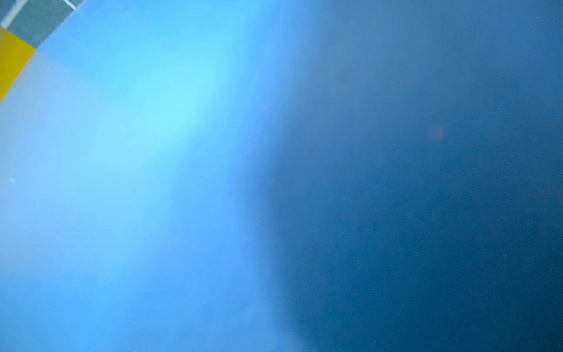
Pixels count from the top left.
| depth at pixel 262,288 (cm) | 2.3 |
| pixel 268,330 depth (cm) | 2.2 |
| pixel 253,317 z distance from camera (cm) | 2.2 |
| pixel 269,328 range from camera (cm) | 2.2 |
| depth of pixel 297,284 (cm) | 2.2 |
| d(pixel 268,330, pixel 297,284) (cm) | 0.6 |
